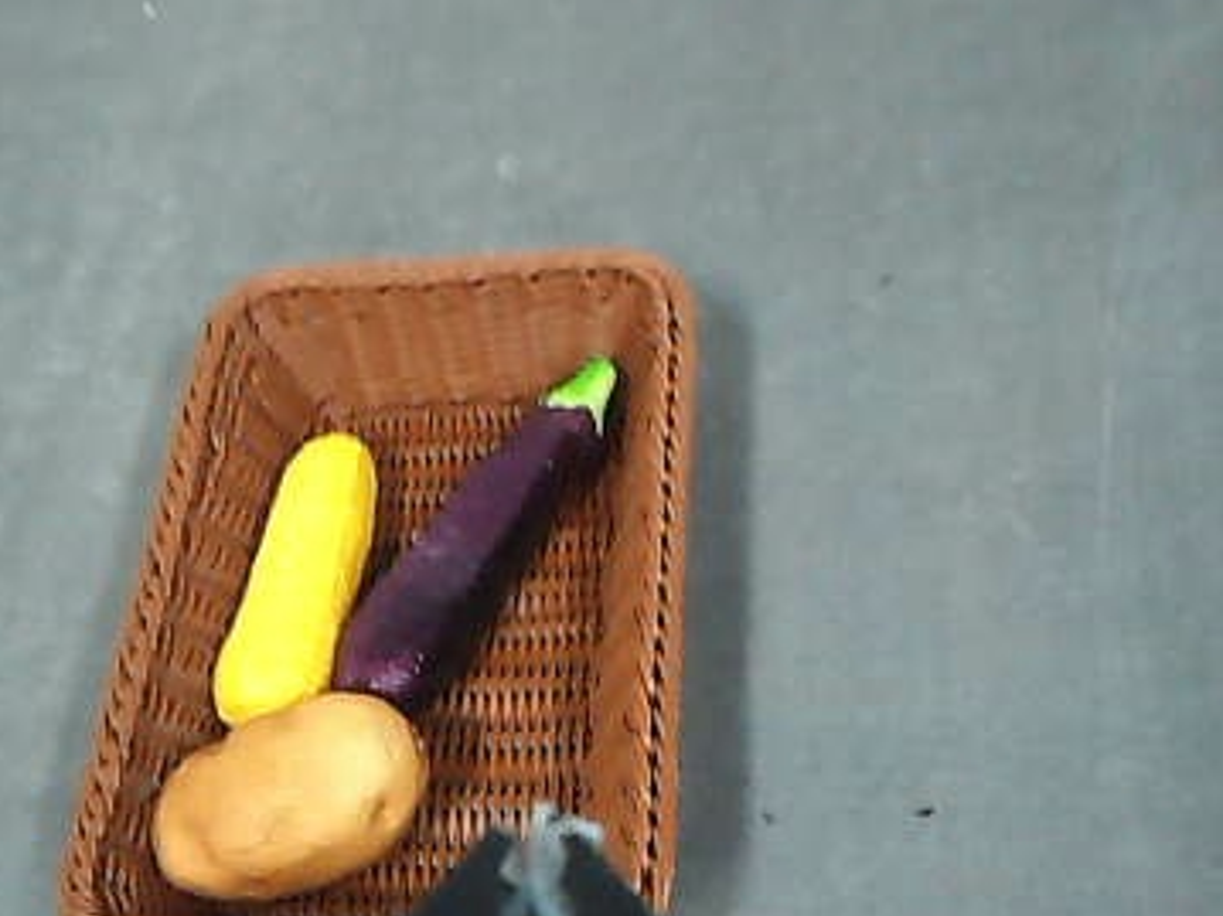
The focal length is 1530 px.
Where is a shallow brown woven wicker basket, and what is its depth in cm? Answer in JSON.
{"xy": [516, 720], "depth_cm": 54.8}
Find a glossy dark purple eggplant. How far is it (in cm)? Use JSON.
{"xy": [482, 553], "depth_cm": 54.2}
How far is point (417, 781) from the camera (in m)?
0.488
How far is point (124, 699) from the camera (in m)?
0.509
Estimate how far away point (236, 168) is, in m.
0.736
